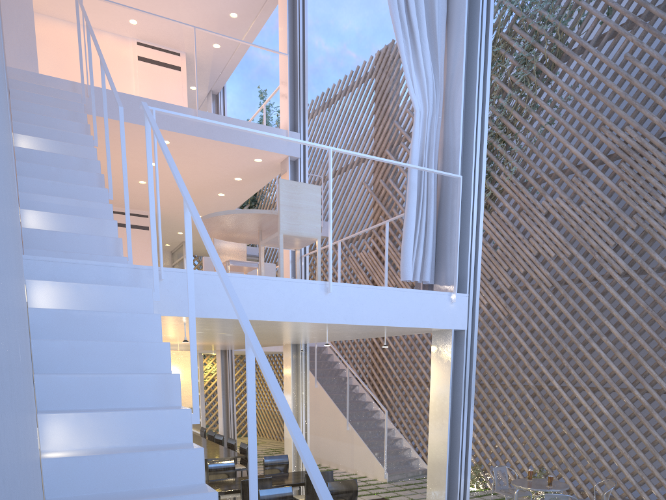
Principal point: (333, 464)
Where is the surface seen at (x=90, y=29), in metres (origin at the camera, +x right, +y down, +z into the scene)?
(-1.19, -2.14, 2.63)

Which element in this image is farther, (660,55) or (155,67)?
(155,67)

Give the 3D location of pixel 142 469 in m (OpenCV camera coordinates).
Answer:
(-0.46, 0.01, 1.29)

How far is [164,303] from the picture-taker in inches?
74.3

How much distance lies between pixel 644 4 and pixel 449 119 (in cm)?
210

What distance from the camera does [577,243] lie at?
17.1ft

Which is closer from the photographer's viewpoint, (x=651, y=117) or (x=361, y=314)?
(x=361, y=314)

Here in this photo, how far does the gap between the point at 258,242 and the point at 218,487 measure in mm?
1434

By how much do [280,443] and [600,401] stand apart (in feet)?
15.0

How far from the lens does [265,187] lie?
742cm

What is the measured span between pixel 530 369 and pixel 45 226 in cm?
341

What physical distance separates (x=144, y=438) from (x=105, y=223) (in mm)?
1401

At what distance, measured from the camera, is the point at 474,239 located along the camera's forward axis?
2.49 m

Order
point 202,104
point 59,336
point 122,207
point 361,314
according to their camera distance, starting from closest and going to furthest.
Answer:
point 59,336
point 361,314
point 122,207
point 202,104

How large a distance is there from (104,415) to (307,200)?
1.40m

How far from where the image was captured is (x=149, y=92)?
15.0 ft

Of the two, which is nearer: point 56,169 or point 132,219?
point 56,169

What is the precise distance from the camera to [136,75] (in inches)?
177

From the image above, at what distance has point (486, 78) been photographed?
7.81 feet

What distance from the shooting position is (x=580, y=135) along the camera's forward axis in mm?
3715

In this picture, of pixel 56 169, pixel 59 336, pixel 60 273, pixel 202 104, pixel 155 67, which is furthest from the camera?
pixel 202 104

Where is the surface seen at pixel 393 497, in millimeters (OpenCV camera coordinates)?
(501, 261, 4409)

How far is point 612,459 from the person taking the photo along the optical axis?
3.82m
